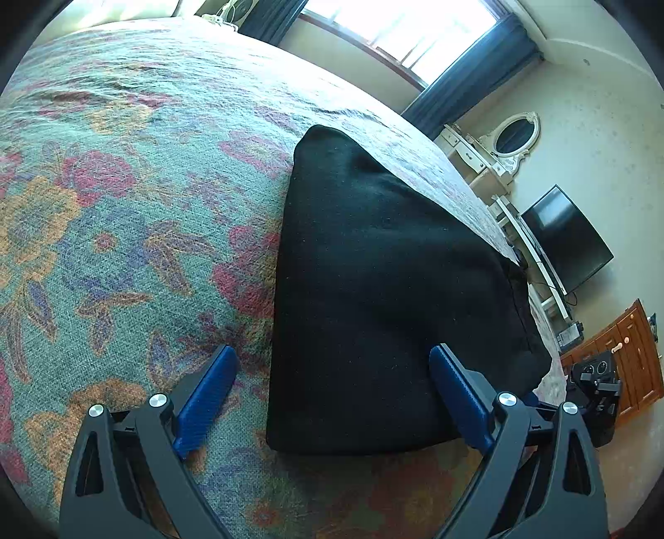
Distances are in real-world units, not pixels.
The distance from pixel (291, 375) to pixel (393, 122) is 1.066 meters.
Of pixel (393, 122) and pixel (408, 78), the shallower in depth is pixel (393, 122).
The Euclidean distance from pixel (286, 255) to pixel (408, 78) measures 3.348 meters.
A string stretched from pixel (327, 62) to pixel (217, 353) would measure 3.181 meters.
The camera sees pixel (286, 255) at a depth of 0.116 meters.
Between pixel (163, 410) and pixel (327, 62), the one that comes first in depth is pixel (163, 410).
